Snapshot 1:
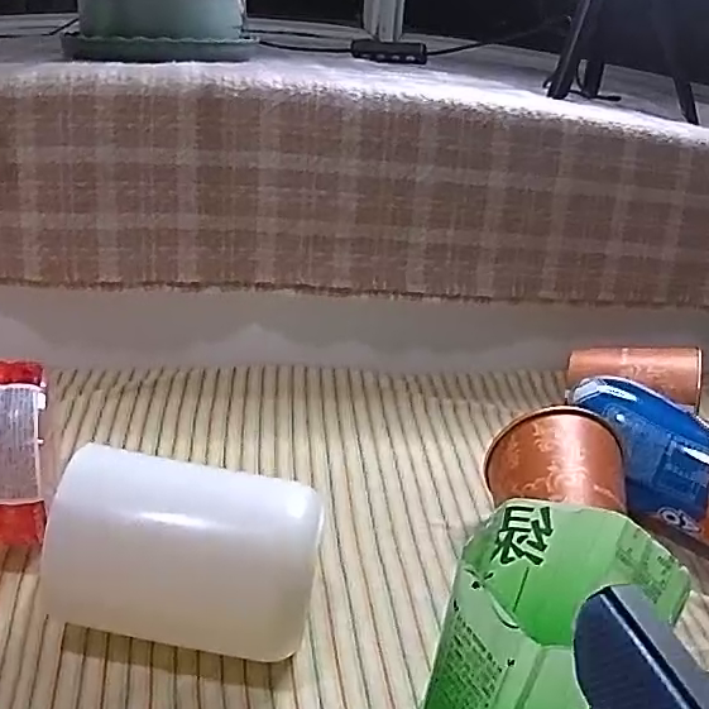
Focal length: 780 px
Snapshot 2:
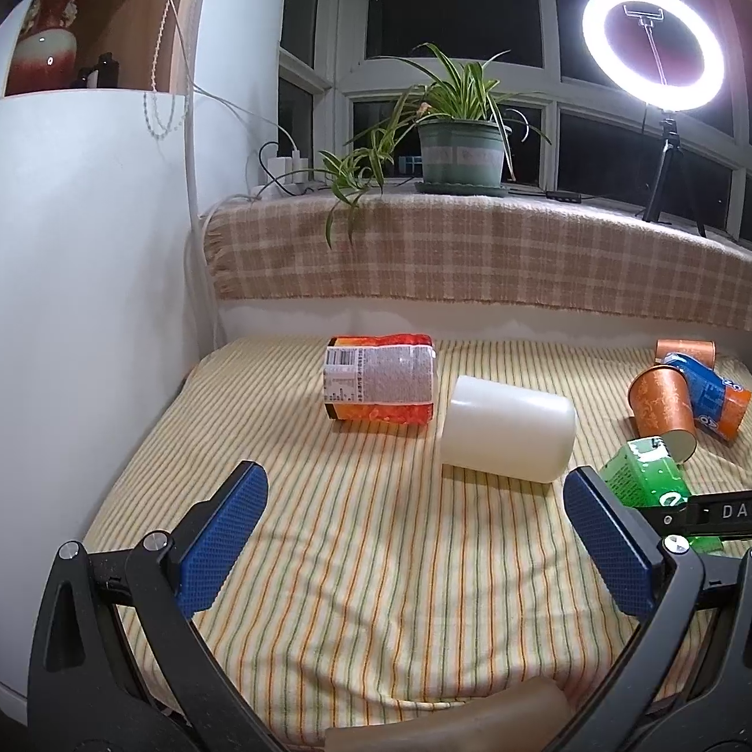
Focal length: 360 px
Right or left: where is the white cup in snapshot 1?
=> Left.
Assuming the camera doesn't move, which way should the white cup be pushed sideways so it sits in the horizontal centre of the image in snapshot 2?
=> Left.
